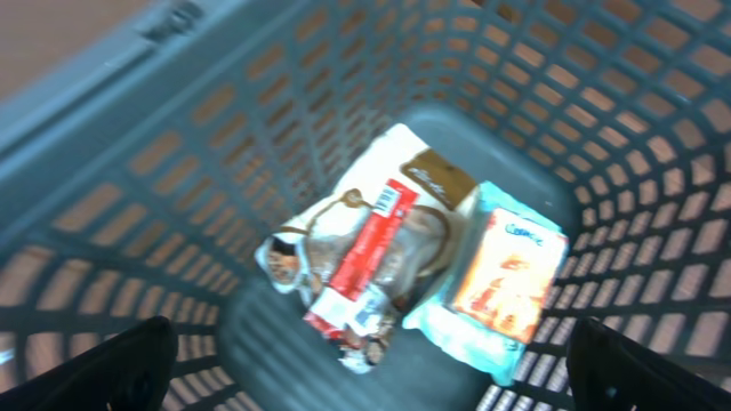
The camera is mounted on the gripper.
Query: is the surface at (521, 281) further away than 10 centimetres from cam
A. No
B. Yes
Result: B
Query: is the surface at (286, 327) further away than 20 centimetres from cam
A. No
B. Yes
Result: B
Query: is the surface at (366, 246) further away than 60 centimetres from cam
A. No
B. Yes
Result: A
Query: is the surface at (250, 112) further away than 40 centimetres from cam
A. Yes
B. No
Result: B
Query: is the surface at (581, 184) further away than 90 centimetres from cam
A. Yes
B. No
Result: B
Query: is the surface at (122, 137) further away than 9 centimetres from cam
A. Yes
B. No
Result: A
